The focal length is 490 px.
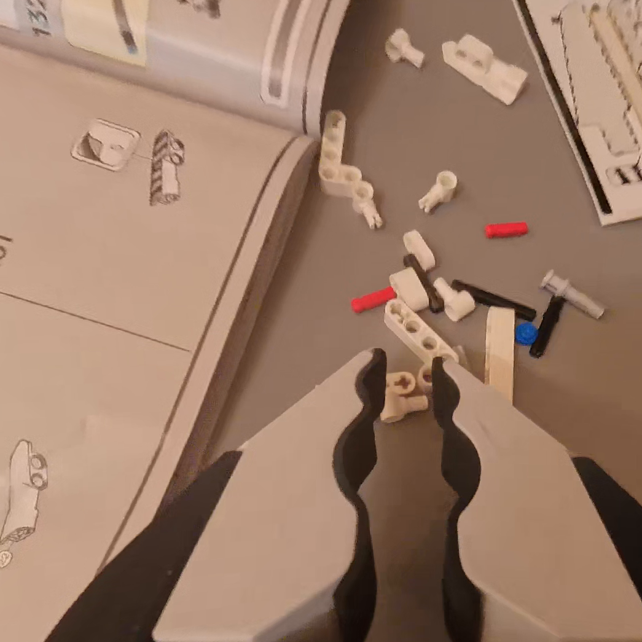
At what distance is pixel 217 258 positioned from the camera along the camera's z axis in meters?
0.164

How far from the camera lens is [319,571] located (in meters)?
0.069

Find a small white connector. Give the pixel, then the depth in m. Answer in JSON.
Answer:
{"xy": [402, 394], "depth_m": 0.155}

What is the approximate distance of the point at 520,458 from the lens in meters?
0.086

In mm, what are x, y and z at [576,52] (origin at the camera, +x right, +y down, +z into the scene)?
(113, -114, 219)

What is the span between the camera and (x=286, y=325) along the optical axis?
0.174 metres

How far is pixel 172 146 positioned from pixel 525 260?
123 millimetres

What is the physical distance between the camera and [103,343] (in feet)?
0.517

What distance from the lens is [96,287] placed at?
0.164 m

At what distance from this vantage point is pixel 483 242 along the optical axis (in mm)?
183

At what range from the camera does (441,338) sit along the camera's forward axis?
0.167 m

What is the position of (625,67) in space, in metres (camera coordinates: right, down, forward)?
(0.132, -0.107, 0.213)

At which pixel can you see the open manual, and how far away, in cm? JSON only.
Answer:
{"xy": [51, 266], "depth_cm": 16.7}
